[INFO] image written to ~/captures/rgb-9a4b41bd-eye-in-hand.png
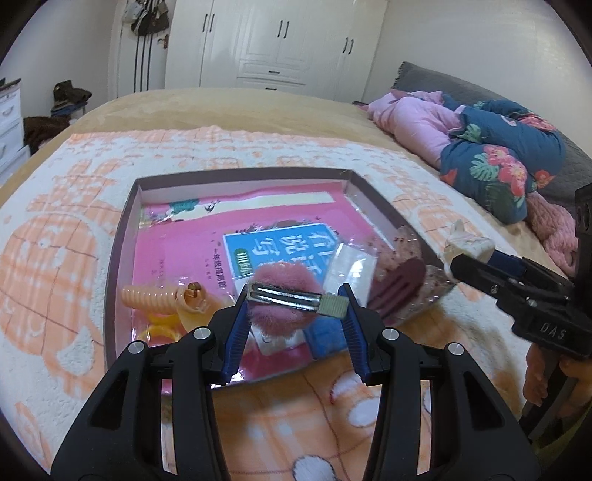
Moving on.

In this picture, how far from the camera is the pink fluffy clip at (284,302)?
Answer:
around 10 centimetres
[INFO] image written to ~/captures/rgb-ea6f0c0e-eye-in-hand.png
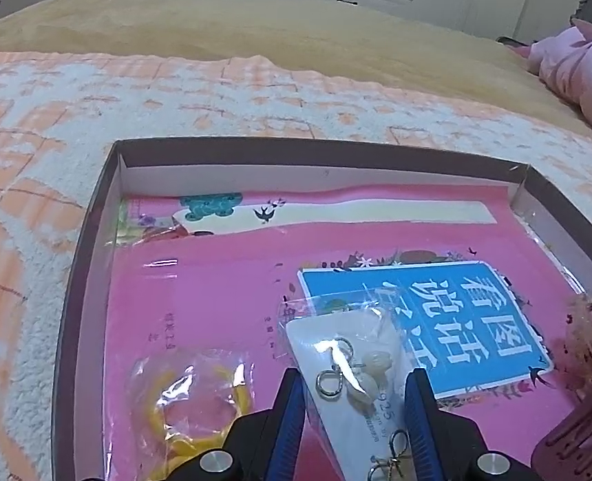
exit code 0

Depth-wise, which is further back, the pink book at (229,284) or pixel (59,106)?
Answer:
pixel (59,106)
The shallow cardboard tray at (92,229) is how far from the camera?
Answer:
around 17 centimetres
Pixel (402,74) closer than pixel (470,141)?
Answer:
no
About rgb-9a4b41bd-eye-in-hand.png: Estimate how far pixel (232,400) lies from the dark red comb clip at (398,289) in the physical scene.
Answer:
around 16 centimetres
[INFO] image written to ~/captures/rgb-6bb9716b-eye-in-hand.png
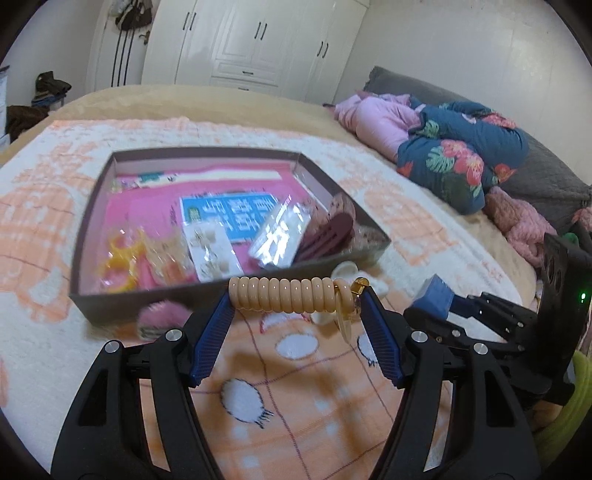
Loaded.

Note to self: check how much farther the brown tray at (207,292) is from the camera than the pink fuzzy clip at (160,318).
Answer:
around 3 centimetres
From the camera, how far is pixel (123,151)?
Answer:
around 22 centimetres
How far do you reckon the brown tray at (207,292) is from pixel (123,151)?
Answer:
around 24 centimetres
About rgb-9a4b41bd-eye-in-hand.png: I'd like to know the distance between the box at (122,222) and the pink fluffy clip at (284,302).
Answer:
around 17 centimetres
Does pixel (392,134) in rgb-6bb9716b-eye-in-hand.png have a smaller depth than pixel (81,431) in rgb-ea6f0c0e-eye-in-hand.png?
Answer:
no
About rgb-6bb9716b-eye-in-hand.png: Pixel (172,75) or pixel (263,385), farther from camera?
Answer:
pixel (172,75)
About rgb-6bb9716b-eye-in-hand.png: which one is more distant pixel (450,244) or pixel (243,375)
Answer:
pixel (450,244)
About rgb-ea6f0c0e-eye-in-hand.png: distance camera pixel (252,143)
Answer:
around 25 centimetres
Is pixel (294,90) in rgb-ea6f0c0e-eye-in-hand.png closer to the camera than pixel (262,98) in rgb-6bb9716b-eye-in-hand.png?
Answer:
yes
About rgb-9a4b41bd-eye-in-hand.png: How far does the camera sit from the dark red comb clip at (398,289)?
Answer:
around 18 centimetres
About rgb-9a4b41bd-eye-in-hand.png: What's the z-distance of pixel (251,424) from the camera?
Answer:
around 11 centimetres
